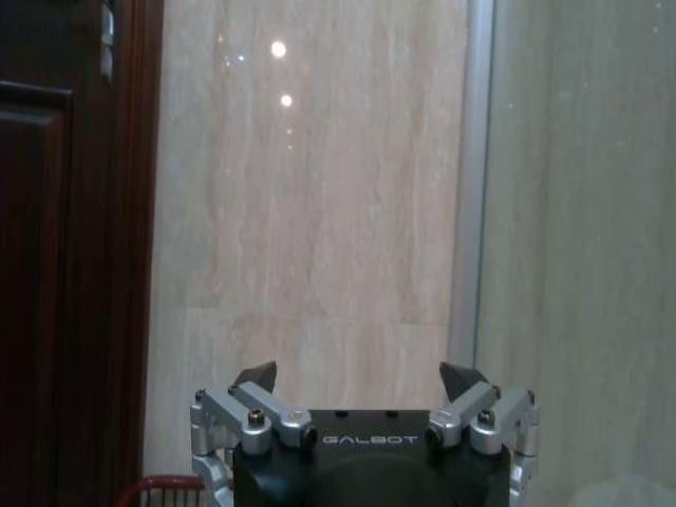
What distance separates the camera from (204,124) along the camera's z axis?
1.830 ft

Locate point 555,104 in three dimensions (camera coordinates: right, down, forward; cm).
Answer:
(39.9, -21.5, 63.7)

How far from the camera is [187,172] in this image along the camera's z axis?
555 millimetres

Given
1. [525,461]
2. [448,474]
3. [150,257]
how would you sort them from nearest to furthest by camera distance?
1. [448,474]
2. [525,461]
3. [150,257]

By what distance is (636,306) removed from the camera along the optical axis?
2.156 ft

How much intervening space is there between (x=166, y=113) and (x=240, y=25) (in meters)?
0.16

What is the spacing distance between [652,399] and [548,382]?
0.713 ft

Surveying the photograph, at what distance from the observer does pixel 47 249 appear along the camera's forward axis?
0.62 metres

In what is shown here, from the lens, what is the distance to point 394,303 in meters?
0.60

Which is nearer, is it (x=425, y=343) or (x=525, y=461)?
(x=525, y=461)

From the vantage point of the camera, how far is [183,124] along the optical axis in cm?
55.4

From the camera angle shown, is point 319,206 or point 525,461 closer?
point 525,461

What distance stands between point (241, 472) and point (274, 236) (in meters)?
0.47

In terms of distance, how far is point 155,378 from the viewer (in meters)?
0.55

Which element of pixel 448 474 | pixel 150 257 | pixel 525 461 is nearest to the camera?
pixel 448 474

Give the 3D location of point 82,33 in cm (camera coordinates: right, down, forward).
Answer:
(-47.6, -30.8, 62.2)

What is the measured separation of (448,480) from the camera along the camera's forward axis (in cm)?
11.4

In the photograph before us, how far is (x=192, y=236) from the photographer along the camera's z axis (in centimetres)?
55.6

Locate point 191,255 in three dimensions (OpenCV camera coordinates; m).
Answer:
(-0.246, -0.003, 0.556)

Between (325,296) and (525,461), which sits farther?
(325,296)

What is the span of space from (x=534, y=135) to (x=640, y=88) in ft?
0.79

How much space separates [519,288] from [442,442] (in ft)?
1.92

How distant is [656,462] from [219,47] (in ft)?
3.24
